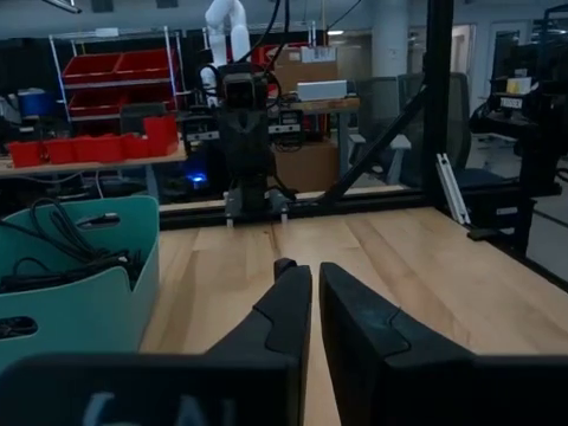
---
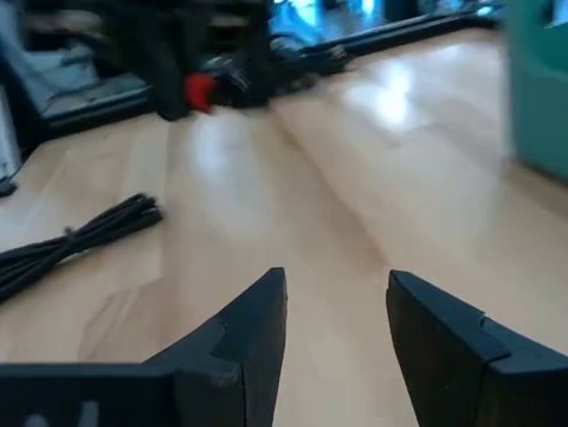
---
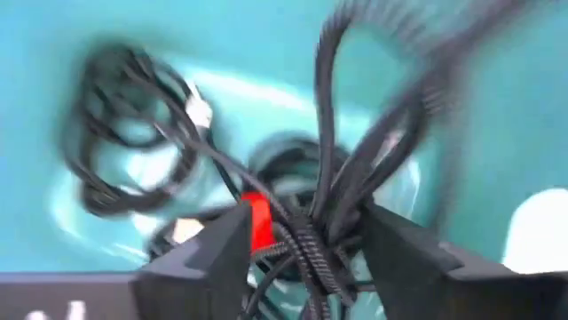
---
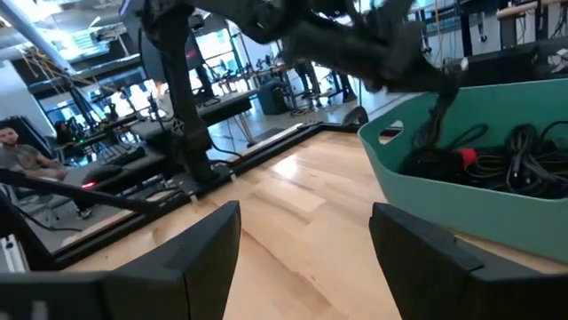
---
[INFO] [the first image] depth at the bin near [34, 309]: 0.9 ft
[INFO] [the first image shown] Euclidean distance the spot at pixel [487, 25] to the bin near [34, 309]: 15.9 ft
